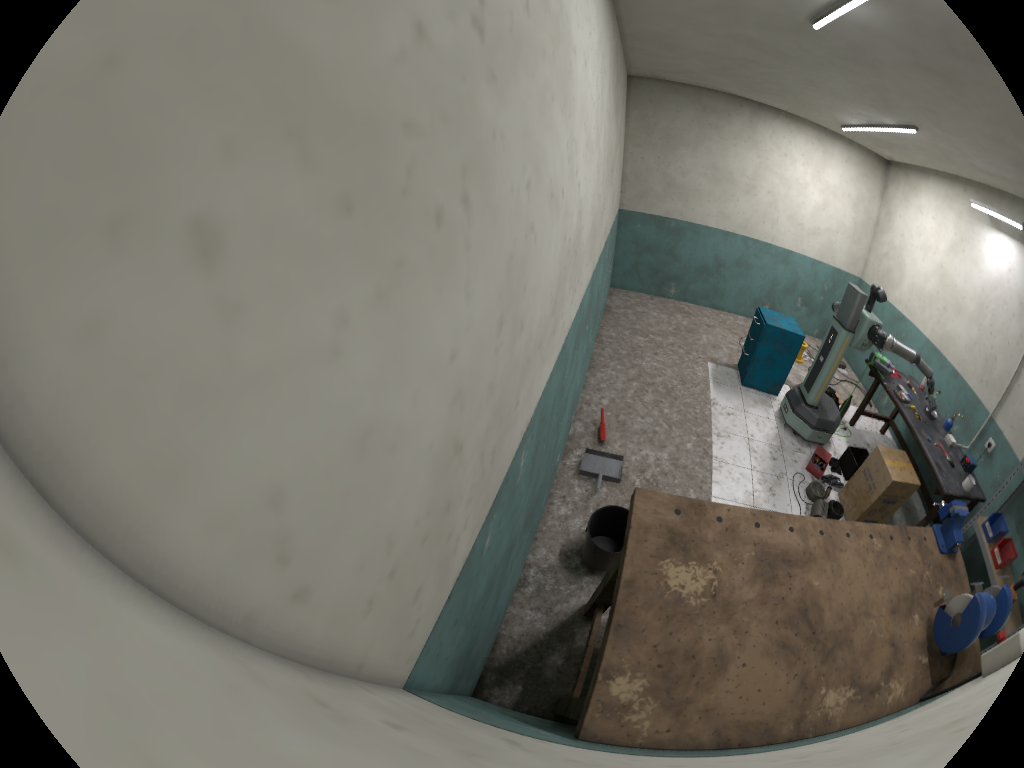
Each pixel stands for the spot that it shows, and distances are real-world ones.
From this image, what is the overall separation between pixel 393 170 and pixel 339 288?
9.6 cm

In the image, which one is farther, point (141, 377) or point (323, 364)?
point (323, 364)

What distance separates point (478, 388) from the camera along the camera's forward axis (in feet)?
1.535

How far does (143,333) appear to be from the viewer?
81mm

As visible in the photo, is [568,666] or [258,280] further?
[568,666]

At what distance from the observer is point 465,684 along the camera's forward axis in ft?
2.719

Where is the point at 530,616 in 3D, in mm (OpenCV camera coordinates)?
(81, 1021, 1295)

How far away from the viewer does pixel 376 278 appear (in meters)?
0.224

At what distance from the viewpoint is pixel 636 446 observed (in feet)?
6.834

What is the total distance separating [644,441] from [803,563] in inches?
60.49

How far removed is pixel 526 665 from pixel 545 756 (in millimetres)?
1210

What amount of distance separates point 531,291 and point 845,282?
4.743 m

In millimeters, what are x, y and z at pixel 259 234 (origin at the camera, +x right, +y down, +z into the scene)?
(-122, -72, 127)

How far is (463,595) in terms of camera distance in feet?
1.955

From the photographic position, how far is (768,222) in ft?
9.434

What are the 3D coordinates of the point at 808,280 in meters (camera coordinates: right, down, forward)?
(3.589, -1.253, 3.007)

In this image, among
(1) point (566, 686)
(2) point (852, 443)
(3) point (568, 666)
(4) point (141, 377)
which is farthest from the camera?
(2) point (852, 443)

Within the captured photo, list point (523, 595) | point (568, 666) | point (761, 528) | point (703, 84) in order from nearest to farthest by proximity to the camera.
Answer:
point (761, 528) → point (568, 666) → point (523, 595) → point (703, 84)

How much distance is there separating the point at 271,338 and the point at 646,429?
7.585 ft

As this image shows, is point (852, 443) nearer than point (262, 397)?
No

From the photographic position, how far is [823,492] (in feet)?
5.149

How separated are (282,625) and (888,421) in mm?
4072

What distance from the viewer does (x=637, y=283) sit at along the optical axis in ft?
12.937
